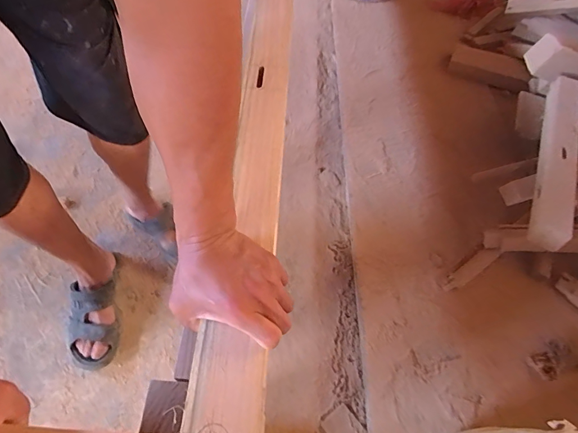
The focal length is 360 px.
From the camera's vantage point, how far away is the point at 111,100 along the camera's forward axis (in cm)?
52.8

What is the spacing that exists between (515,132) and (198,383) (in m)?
1.12

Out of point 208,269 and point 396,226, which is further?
point 396,226

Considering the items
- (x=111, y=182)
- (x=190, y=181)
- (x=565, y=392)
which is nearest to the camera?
(x=190, y=181)

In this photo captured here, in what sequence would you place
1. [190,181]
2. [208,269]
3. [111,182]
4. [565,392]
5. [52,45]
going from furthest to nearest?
[111,182] > [565,392] > [52,45] > [208,269] > [190,181]

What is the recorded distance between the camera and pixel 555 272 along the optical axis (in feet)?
2.71

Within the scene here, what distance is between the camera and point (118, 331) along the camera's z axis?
31.59 inches

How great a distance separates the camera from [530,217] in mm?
769

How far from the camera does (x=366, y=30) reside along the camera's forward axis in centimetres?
141.5

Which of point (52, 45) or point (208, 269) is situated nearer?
point (208, 269)

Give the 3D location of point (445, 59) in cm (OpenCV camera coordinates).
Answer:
(56.2, -56.6, 133.4)

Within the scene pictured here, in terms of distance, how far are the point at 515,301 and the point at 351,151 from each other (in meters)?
0.54

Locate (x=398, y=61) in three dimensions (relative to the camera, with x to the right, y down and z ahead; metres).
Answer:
(0.409, -0.581, 1.377)

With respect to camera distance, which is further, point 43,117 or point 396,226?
point 43,117

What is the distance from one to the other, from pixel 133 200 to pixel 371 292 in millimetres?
573

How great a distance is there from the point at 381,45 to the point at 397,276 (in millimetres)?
933

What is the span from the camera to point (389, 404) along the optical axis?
26.99 inches

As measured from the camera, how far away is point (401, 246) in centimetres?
86.4

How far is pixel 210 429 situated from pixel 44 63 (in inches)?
19.54

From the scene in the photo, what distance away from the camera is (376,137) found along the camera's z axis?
1.06 m

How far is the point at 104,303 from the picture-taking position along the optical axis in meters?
0.77

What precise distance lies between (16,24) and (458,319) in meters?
0.90

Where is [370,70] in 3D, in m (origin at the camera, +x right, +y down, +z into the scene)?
(0.294, -0.531, 1.330)
